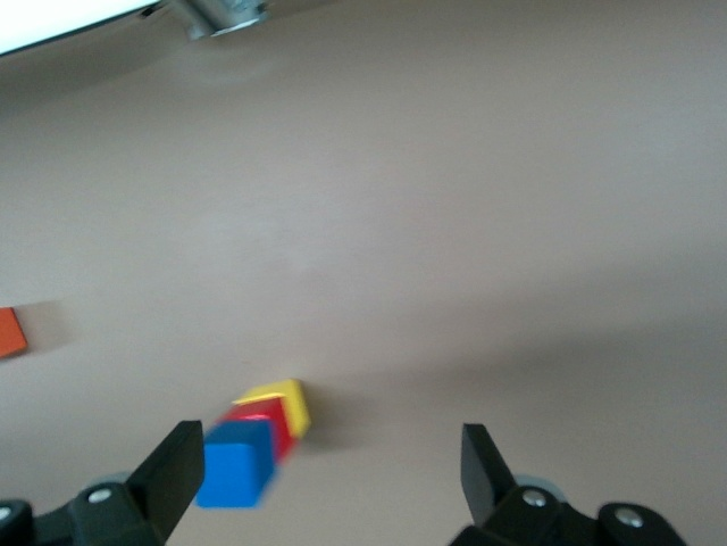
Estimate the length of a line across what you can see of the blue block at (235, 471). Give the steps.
Physical size ≈ 6.6 cm
Edges: (235, 421), (235, 507)
Apparent size = 507 - 421 = 86 px
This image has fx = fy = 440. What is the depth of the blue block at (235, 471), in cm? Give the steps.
Depth = focal length · physical size / apparent size = 440 · 6.6 / 86 = 33.8 cm
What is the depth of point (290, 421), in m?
0.414
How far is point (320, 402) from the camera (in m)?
0.461
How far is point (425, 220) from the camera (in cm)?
43.7
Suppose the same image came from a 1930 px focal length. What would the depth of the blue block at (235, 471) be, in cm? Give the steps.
Depth = focal length · physical size / apparent size = 1930 · 6.6 / 86 = 148.1 cm
